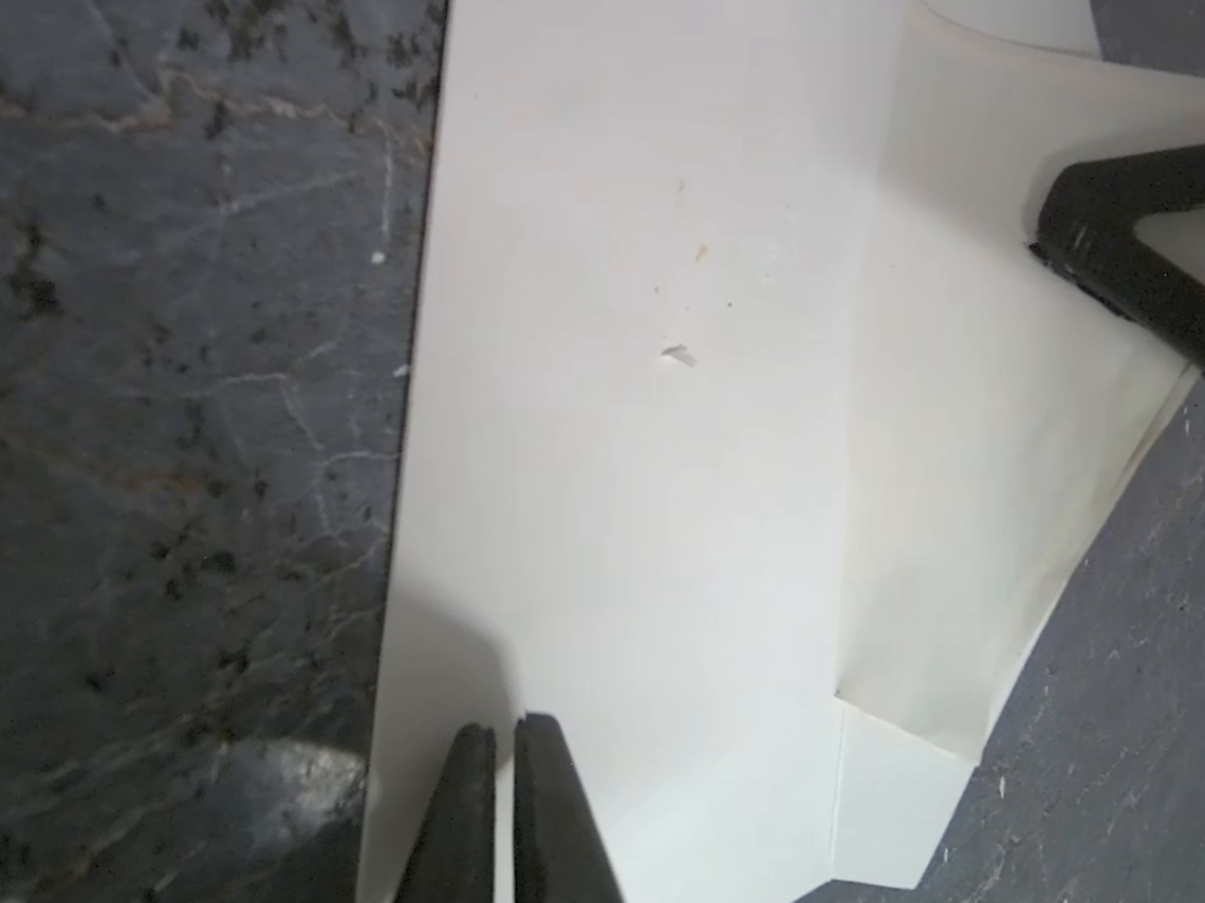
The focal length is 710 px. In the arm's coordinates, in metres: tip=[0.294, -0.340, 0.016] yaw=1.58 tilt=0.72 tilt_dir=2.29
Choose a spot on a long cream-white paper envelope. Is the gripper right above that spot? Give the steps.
Long cream-white paper envelope: pixel (644, 316)
Spot straight below the gripper: (479, 759)
Error right in the picture ≈ 0.025 m
Error up in the picture ≈ 0.058 m
Picture right, in the arm's axes = (cos(yaw), sin(yaw)) = (cos(1.58), sin(1.58)) = (-0.009, 1.000)
Picture up, in the arm's axes = (-sin(yaw), cos(yaw)) = (-1.000, -0.009)
Move = error right × picture right + error up × picture up = 0.025 × (-0.009, 1.000) + 0.058 × (-1.000, -0.009) = (-0.058, 0.024) m
New position = tip + move = (0.294, -0.340) + (-0.058, 0.024) = (0.236, -0.316) m
Distance to move = √((-0.058)² + 0.024²) = 0.063 m
Lined up (within 0.02 m)? 0.063 ≥ 0.02, so no
